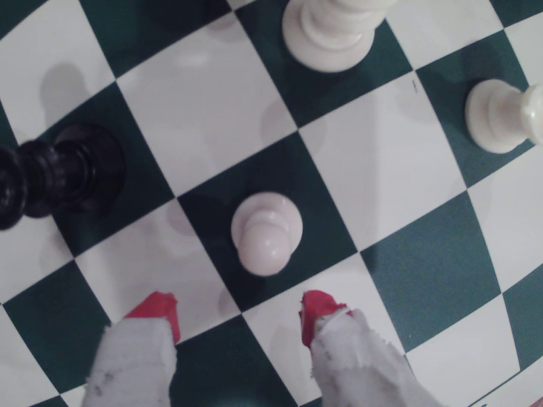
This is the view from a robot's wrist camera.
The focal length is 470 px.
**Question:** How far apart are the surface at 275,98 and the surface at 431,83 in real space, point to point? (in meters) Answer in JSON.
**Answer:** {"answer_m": 0.043}

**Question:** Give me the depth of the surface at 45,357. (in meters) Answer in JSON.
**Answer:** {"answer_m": 0.127}

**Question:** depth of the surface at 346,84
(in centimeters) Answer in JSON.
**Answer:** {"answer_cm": 11.5}

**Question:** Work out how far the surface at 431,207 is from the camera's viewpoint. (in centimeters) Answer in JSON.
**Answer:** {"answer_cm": 12.0}

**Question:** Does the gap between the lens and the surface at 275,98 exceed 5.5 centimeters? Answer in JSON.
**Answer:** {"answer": true}

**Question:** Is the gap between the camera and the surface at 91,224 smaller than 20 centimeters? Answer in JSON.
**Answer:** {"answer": true}

